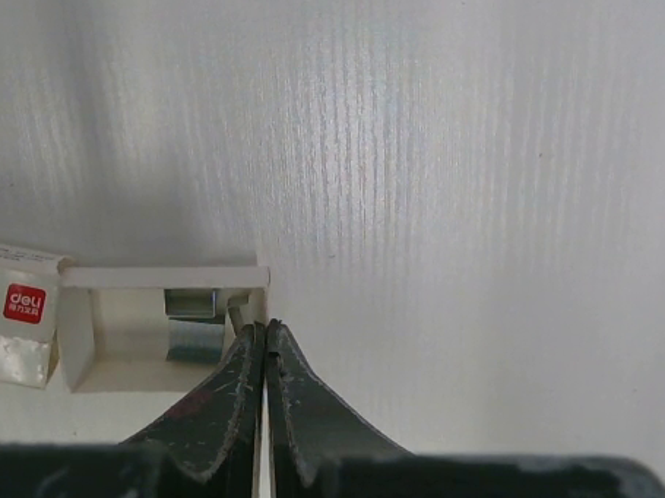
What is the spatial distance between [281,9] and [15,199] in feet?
0.266

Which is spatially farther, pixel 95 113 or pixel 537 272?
pixel 537 272

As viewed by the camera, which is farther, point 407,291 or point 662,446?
point 662,446

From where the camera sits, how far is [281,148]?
14.9 cm

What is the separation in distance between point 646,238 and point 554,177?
1.52 inches

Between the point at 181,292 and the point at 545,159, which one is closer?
the point at 181,292

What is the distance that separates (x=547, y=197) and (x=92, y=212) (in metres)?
0.126

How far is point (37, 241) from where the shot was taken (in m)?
0.140

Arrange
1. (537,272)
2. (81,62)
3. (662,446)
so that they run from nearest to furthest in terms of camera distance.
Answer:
(81,62) < (537,272) < (662,446)

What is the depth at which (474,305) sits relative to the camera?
174mm

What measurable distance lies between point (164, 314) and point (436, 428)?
0.094 metres

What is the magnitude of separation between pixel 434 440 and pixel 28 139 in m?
0.147

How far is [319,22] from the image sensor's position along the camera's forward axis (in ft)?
0.469

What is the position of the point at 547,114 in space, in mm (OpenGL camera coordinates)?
(59, 37, -164)

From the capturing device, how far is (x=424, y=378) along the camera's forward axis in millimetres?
178

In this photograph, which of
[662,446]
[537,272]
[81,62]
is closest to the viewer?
[81,62]

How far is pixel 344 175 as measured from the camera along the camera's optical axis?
0.155m

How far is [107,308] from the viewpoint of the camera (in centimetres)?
14.4

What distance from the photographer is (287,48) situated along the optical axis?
0.468 ft

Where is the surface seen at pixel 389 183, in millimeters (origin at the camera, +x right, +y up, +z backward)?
(15, 18, -158)

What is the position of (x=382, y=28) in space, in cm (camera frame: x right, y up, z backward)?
(1.2, 5.6, -14.7)

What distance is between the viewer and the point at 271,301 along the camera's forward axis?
159mm
